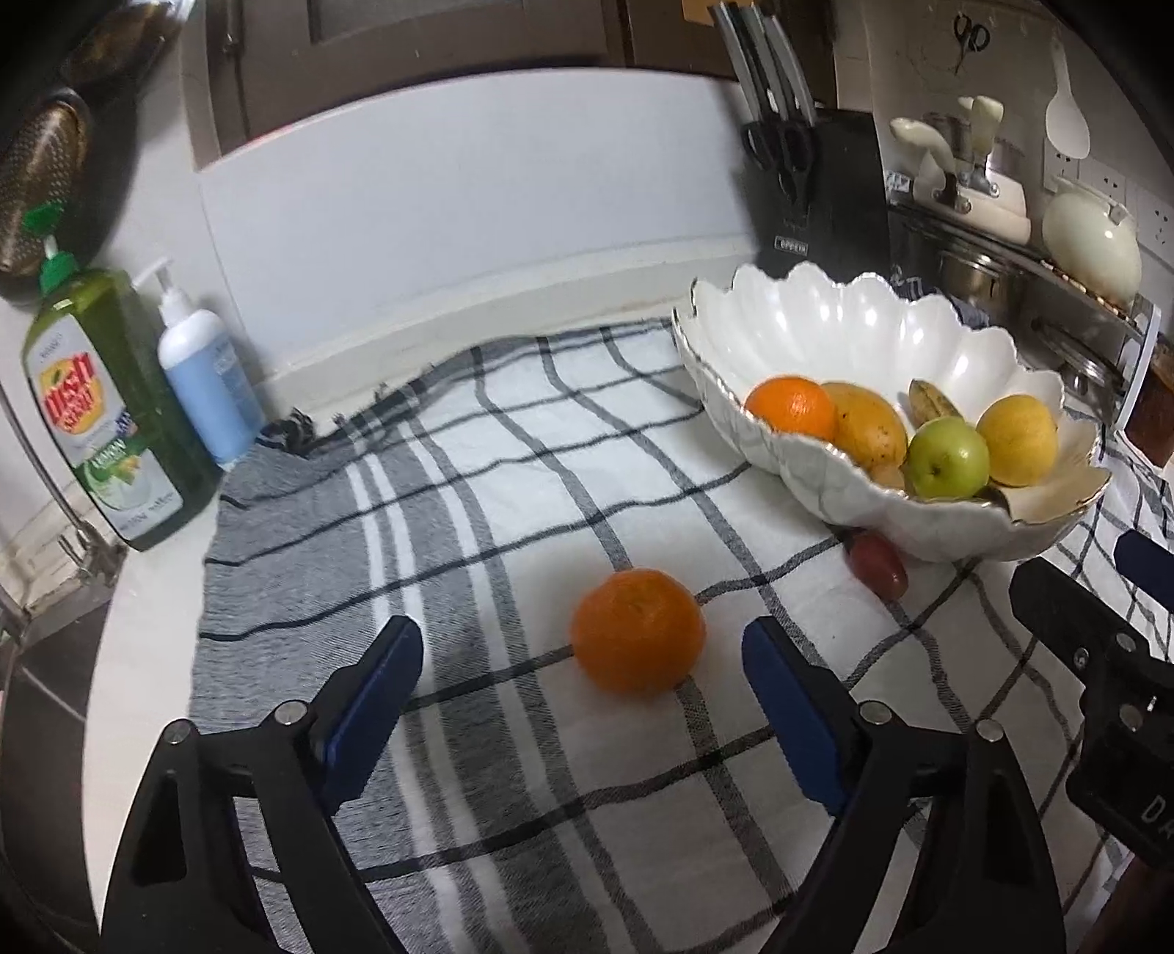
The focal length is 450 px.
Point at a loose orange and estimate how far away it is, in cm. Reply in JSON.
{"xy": [637, 632], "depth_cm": 14.0}
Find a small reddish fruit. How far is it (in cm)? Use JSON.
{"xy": [877, 566], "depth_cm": 16.7}
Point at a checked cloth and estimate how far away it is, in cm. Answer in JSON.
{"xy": [514, 470], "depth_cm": 25.2}
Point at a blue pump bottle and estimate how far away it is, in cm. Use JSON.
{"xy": [206, 382], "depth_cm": 23.7}
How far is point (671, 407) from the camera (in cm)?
28.4
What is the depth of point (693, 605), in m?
0.152
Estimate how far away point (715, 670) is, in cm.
15.7
